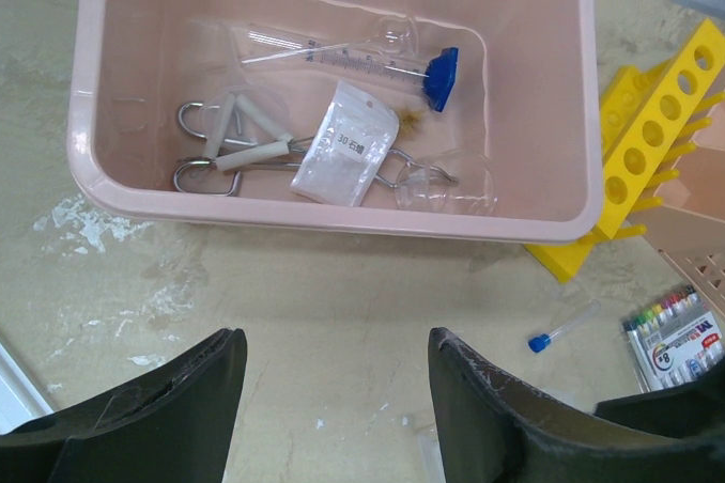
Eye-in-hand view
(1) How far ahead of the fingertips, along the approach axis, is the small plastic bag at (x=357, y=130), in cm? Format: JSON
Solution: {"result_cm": 23.3}
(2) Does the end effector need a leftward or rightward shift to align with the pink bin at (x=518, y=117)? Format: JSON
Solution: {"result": "right"}
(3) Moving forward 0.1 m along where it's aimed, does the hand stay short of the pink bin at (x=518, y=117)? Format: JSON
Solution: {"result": true}
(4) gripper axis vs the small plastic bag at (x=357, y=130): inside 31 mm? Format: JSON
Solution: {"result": false}
